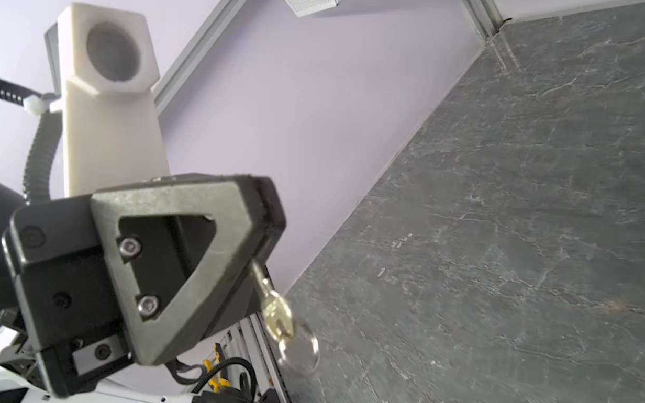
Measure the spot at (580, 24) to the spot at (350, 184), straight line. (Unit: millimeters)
415 mm
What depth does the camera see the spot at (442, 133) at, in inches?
25.6 in
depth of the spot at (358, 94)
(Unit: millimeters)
696 mm
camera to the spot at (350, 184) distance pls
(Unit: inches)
28.8 in
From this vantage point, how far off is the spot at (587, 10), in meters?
0.590 m
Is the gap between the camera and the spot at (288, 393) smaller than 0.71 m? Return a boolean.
true
